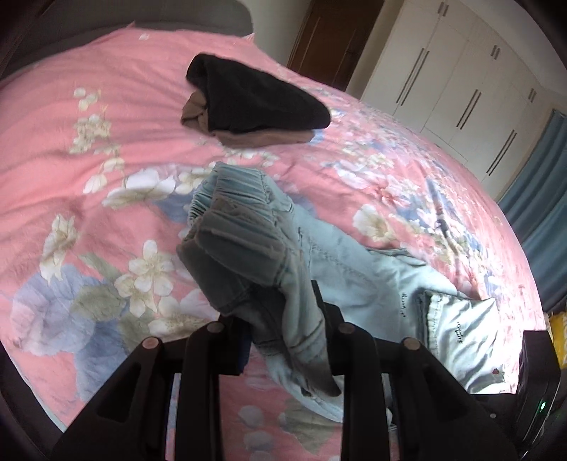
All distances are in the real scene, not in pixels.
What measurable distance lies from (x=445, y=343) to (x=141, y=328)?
0.33m

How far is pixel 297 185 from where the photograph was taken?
305mm

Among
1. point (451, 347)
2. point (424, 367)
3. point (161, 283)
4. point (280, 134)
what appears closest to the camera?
point (424, 367)

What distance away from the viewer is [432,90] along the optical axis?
155.0 cm

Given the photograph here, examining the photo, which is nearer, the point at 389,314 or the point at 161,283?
the point at 161,283

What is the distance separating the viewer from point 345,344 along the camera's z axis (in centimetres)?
7.2

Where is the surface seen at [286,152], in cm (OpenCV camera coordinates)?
(0.4, -13.8, 35.9)

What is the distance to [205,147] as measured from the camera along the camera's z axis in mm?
309

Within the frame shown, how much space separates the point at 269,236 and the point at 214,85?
1.142 ft

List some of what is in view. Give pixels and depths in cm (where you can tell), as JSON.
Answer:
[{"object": "folded black garment", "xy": [255, 95], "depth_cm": 33.0}, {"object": "dark headboard", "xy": [106, 17]}, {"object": "pink floral bedspread", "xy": [88, 141]}, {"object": "blue curtain", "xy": [538, 209]}]

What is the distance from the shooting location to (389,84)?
5.618 feet

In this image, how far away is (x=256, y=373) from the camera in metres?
0.14

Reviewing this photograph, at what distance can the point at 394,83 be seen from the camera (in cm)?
167.9

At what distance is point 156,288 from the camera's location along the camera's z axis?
6.19 inches

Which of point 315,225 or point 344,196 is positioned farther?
point 344,196

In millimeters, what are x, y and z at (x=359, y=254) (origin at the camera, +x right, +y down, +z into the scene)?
(85, 25, 234)

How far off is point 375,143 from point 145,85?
0.59 metres

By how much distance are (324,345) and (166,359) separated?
0.06 m
